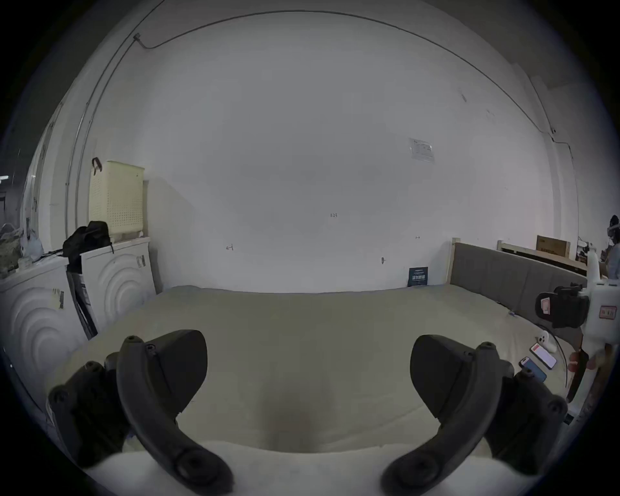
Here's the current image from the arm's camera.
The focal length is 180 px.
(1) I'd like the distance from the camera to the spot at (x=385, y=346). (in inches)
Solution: ~21.7 inches
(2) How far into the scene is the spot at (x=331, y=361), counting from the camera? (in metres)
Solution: ~0.502 metres
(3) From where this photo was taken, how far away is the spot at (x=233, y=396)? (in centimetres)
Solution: ~33.8 centimetres
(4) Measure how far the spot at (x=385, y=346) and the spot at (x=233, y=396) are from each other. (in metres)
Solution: ~0.506 metres
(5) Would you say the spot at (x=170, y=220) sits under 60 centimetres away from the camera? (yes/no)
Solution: no
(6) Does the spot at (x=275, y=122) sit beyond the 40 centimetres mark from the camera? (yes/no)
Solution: yes
